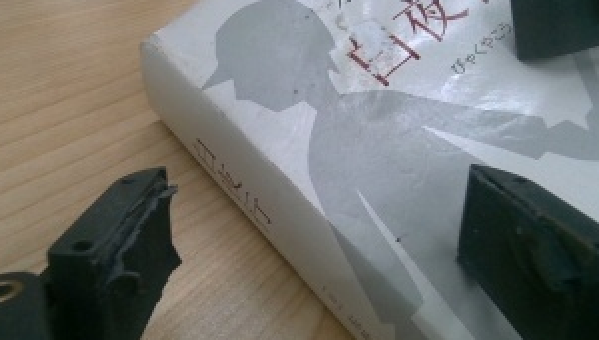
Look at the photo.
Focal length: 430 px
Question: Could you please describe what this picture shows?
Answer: A thick book with grey silhouettes and red Japanese characters on its pale cover lies on a light wooden surface, with dark gripper parts at the edges of the view.

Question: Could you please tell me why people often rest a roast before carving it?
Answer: Resting a roast helps it keep more of its juices when it is carved.

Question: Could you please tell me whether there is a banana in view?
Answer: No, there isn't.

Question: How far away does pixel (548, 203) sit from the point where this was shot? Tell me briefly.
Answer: About 0.080 meters from the camera.

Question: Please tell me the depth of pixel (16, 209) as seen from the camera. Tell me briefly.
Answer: Roughly 0.135 meters.

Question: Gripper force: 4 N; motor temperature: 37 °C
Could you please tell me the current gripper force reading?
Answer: The gripper force reading is 4 N.

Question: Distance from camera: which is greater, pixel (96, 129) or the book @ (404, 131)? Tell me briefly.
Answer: The farther one is pixel (96, 129).

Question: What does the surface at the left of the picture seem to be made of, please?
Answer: Light-coloured wood.

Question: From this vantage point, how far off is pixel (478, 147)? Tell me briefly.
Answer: Maybe 0.114 meters.

